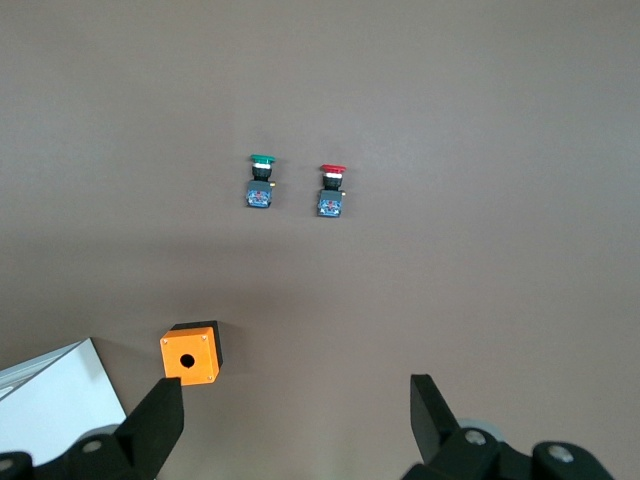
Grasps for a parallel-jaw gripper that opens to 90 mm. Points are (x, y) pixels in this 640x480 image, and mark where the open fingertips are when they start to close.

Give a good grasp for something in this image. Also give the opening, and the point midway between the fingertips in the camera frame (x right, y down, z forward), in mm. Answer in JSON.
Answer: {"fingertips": [[314, 188], [348, 193]], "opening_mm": 53, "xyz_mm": [14, -79, 605]}

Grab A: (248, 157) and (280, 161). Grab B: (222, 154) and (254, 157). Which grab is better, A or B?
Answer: A

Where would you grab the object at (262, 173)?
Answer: [[244, 179], [281, 184]]

